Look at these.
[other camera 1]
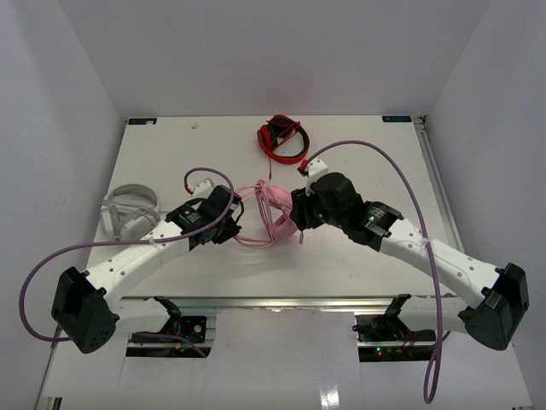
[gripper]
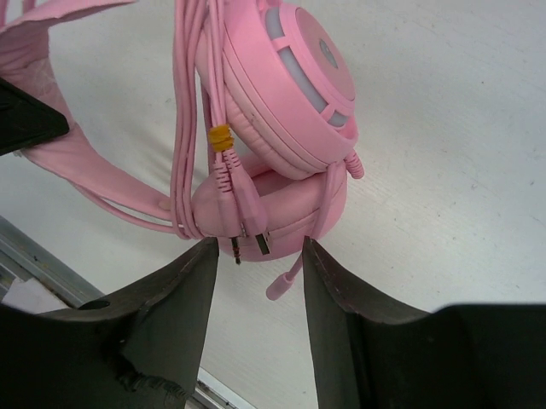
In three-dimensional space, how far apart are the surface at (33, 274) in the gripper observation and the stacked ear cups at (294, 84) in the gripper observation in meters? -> approximately 0.363 m
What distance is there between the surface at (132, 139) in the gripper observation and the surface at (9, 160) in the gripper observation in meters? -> approximately 0.145 m
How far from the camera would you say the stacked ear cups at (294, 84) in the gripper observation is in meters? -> approximately 0.148 m
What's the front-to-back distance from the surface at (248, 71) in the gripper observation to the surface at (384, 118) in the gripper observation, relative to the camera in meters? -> approximately 0.159 m
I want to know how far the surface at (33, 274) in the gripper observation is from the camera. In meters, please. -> approximately 0.357 m
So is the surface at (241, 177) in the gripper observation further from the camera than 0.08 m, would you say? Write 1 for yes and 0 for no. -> 1
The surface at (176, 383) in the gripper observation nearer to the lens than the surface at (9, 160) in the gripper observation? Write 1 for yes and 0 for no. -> 1
